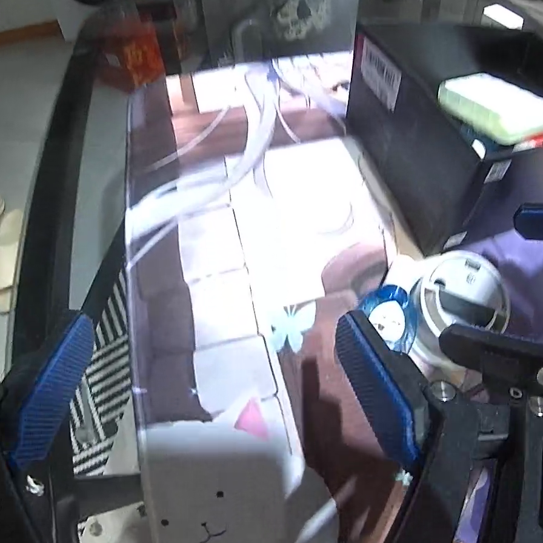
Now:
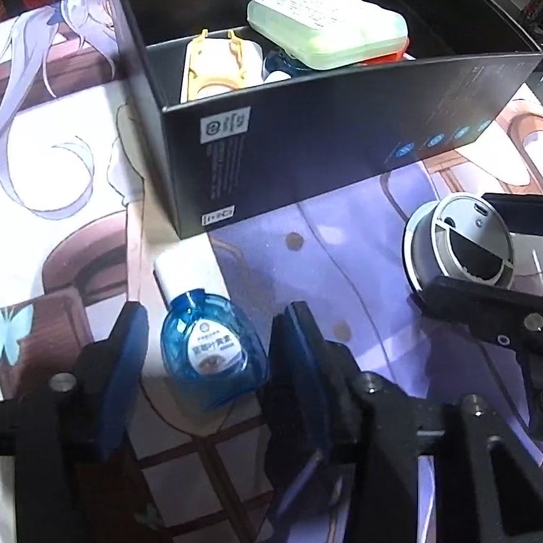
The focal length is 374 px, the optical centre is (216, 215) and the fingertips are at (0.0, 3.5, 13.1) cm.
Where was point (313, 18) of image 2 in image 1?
[493, 105]
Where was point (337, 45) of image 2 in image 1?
[515, 126]
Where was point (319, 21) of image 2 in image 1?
[497, 107]
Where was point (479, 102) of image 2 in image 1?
out of view
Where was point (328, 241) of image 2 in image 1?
[512, 265]
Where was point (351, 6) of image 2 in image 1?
[514, 96]
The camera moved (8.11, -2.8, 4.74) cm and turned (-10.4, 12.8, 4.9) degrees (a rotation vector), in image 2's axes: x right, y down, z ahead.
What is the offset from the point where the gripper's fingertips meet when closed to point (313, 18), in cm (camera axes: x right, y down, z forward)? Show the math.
In image 1: (493, 105)
Lens distortion: too large to triangulate
Depth ≈ 14.2 cm
Right of the camera ≈ 4.2 cm
Down from the camera ≈ -8.5 cm
From the fingertips = (right, down, depth) − fingertips = (4.2, -8.5, 14.2) − (0.0, 3.5, 13.1) = (4.2, -12.0, 1.1) cm
Between the fingers? no
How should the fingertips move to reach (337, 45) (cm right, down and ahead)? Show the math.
In image 1: (515, 126)
Lens distortion: too large to triangulate
Depth ≈ 13.4 cm
Right of the camera ≈ 4.9 cm
Down from the camera ≈ -6.8 cm
From the fingertips = (right, down, depth) − fingertips = (4.9, -6.8, 13.4) − (0.0, 3.5, 13.1) = (4.9, -10.3, 0.3) cm
Between the fingers? no
